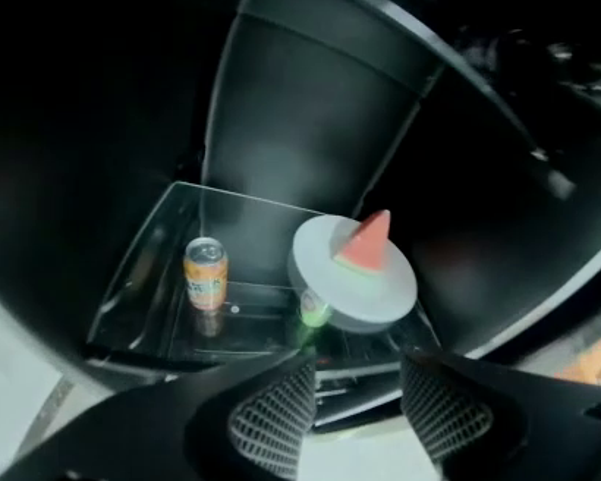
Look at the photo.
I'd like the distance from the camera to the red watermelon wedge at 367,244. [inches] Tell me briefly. The range from the camera to the red watermelon wedge at 367,244 is 8.5 in.
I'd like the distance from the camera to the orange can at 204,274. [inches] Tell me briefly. The range from the camera to the orange can at 204,274 is 12.2 in.
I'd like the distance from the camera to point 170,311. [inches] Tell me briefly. The range from the camera to point 170,311 is 11.3 in.
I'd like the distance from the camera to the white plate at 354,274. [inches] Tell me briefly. The range from the camera to the white plate at 354,274 is 8.5 in.
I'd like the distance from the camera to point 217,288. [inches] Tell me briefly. The range from the camera to point 217,288 is 13.1 in.
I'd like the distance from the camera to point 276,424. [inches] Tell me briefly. The range from the camera to point 276,424 is 2.8 in.
